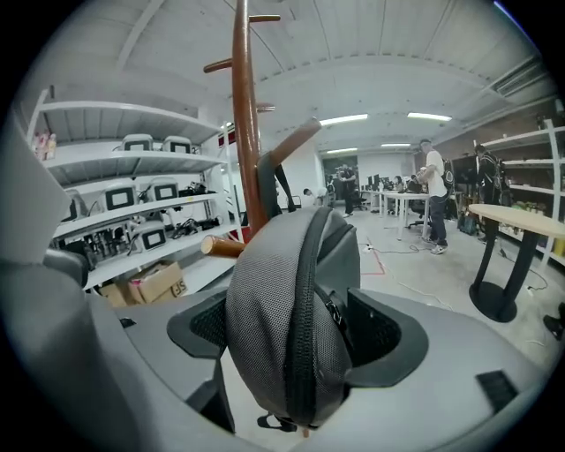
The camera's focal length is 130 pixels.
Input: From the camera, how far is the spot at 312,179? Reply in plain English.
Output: The depth is 4.49 m.
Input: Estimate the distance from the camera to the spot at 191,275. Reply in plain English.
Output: That's 1.26 m.
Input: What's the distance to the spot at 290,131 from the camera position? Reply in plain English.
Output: It's about 3.55 m away.
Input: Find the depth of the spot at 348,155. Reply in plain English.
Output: 4.78 m from the camera.
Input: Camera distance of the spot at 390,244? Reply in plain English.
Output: It's about 1.74 m away.
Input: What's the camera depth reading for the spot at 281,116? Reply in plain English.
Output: It's 2.73 m away.
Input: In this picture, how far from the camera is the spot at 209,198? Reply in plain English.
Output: Depth: 1.24 m.
